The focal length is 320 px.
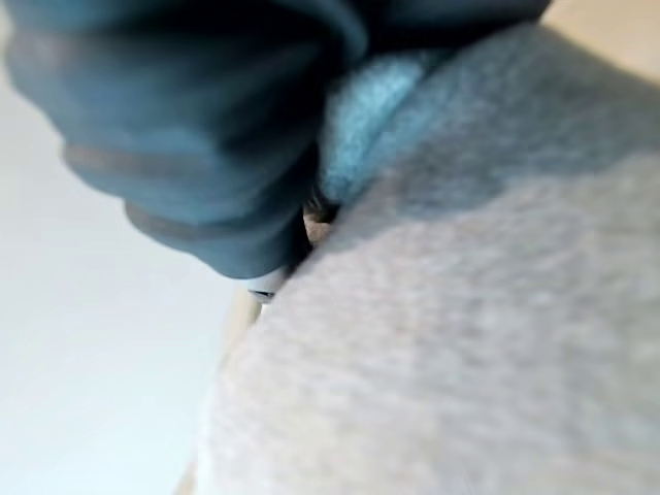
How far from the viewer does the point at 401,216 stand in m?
0.07

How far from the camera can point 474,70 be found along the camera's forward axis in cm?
6.1

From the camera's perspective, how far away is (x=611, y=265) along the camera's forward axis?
1.80 inches

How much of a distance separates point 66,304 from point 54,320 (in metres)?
0.04

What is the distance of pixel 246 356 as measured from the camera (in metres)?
0.07

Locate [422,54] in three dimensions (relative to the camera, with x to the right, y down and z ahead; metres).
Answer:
(0.021, -0.041, 0.064)

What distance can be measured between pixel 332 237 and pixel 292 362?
1.20 inches

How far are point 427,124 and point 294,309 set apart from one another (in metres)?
0.05

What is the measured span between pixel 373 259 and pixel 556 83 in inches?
1.75

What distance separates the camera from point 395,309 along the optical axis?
59 mm

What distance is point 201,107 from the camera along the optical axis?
4.5cm

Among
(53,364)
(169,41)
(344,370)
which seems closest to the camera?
(169,41)

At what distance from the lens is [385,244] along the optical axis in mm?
67

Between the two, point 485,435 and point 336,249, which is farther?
point 336,249

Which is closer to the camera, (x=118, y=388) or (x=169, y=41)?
(x=169, y=41)

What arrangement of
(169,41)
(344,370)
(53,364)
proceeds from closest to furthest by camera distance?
(169,41)
(344,370)
(53,364)

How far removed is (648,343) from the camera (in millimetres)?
39

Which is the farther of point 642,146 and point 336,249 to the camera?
point 336,249

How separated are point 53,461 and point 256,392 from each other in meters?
0.87

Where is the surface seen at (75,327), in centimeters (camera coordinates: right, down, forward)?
(-50.0, 13.4, 68.1)

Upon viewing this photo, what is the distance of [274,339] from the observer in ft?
0.23

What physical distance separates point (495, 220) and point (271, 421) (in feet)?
0.18

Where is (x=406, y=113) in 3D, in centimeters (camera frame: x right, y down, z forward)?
(2.0, -3.2, 7.0)
